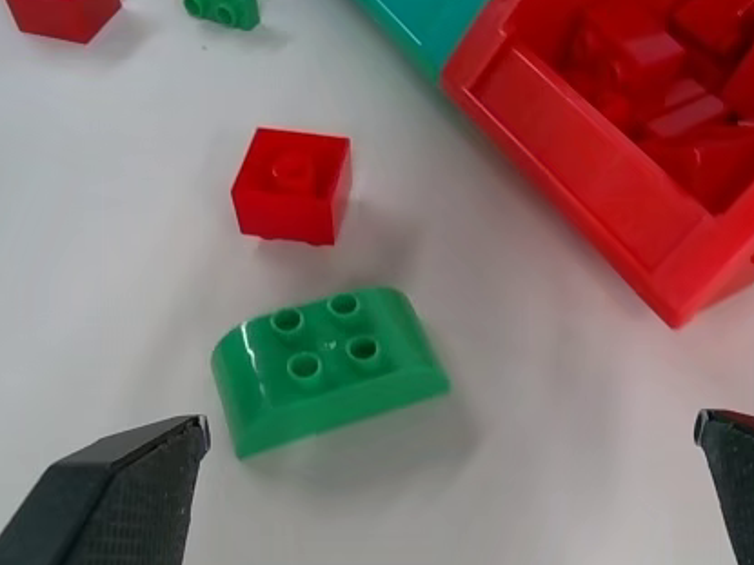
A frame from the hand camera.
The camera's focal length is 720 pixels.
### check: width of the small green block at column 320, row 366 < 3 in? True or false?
True.

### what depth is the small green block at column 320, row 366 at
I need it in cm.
The distance from the camera to the small green block at column 320, row 366 is 18.7 cm.

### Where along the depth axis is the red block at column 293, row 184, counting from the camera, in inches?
In camera coordinates, the red block at column 293, row 184 has a depth of 8.8 in.

